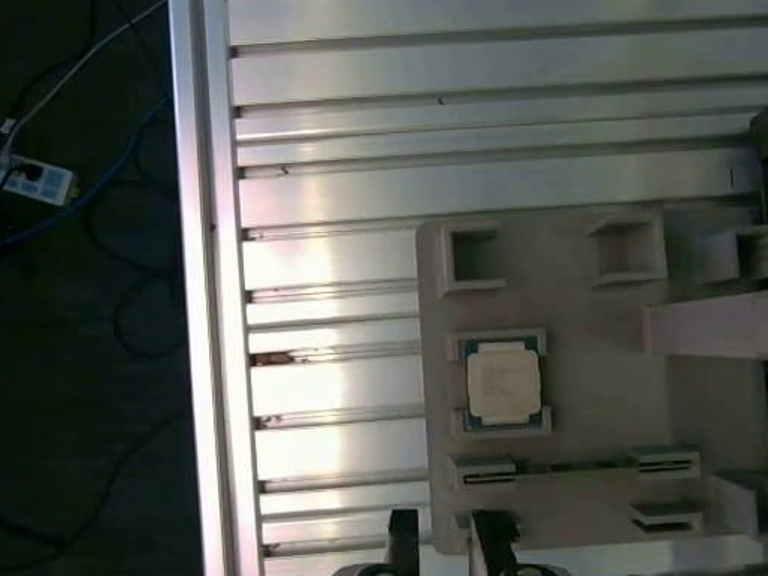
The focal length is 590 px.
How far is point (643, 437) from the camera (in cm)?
37.0
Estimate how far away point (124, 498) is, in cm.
116.9
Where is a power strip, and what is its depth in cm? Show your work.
Position in the image: (56, 187)
Opposite edges: (10, 192), (20, 158)
Size in the image = √((20 − 10)² + (192 − 158)²) = 35 px
Physical size ≈ 7.2 cm
Depth = focal length × physical size ÷ size in the image = 590 × 7.2 ÷ 35 = 121.4 cm
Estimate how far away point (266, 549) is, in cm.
37.1
